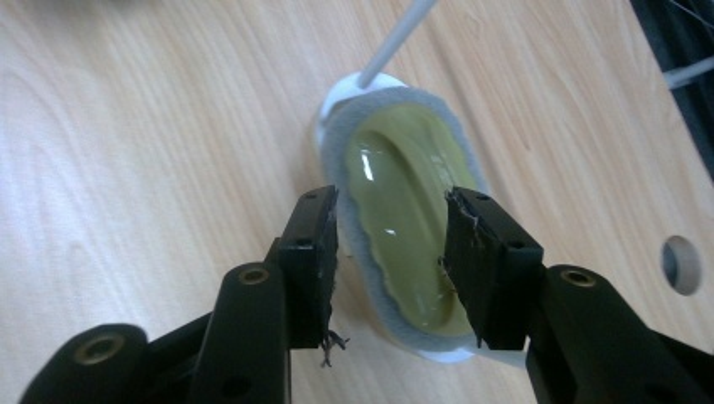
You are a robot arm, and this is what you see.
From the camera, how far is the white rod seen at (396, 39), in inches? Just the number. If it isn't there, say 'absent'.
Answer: 6.8
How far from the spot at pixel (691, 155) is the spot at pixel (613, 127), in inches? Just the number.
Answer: 4.0
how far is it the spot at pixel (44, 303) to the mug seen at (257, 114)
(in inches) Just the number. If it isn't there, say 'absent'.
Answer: absent
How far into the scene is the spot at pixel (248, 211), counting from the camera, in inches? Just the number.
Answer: 7.8
